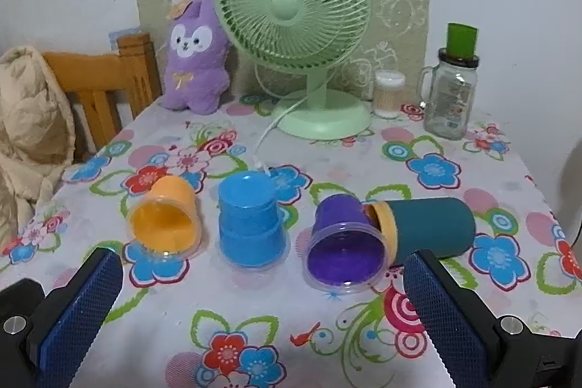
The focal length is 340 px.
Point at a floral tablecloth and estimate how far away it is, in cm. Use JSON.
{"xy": [265, 362], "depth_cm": 23.6}
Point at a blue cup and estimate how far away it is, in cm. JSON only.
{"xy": [251, 220], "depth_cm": 29.1}
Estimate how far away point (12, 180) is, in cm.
56.9
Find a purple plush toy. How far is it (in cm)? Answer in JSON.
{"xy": [195, 73], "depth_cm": 59.7}
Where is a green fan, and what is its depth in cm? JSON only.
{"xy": [298, 26], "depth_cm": 40.8}
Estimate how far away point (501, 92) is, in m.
0.568
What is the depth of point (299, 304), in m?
0.283
